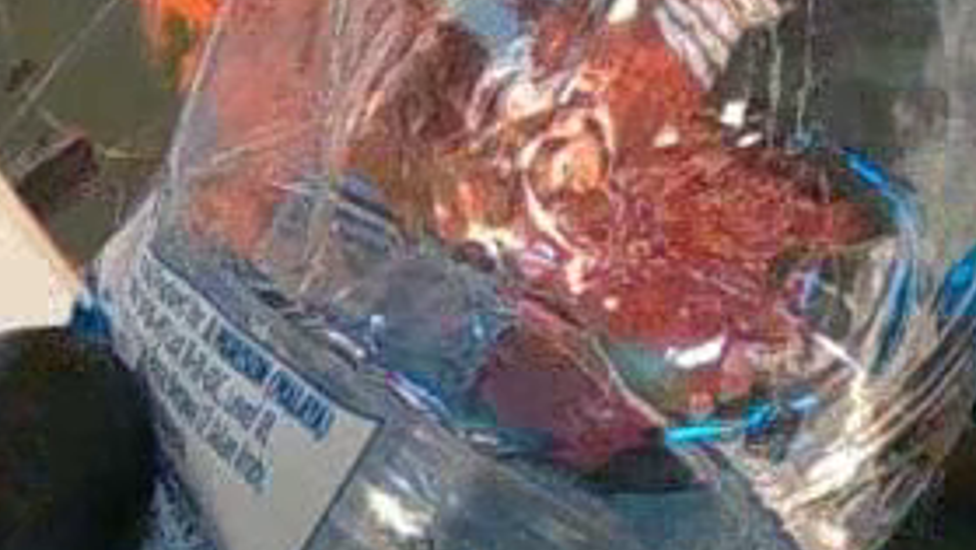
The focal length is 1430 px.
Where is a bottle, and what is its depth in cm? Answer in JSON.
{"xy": [550, 296], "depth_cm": 8.5}
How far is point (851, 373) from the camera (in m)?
0.09
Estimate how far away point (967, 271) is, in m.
0.09
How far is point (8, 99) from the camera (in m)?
0.17
